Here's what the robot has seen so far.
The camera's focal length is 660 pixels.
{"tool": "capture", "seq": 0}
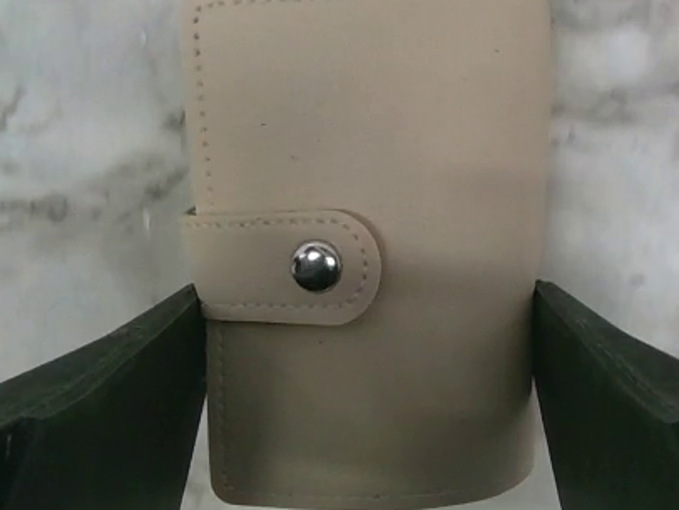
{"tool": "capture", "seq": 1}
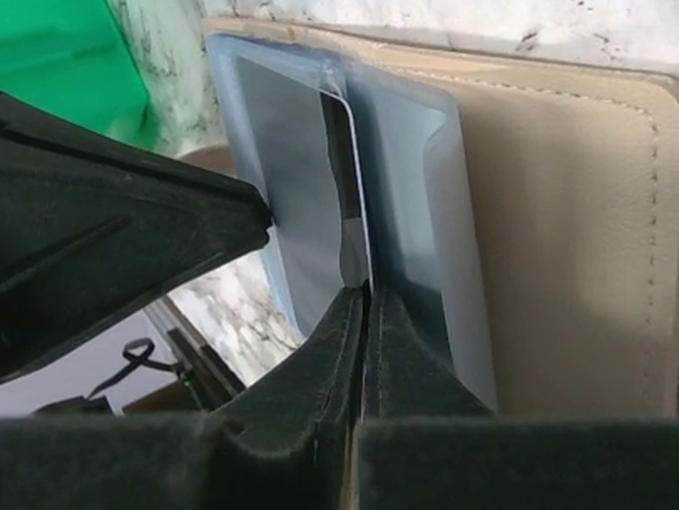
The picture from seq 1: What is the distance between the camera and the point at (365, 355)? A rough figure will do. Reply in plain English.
Somewhere near 4 inches.
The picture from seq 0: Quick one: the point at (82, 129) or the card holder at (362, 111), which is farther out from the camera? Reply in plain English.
The point at (82, 129) lies farther out.
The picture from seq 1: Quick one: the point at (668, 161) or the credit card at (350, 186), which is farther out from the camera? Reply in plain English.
My answer is the credit card at (350, 186).
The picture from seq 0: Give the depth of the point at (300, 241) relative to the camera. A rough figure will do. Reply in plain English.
It's 5 inches away.
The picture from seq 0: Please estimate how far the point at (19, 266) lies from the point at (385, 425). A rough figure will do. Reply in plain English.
4 inches or so.
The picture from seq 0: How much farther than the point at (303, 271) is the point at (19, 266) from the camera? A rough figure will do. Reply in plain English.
About 2 inches further away.
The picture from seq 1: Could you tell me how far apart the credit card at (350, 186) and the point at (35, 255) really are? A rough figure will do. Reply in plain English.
Roughly 3 inches in a straight line.
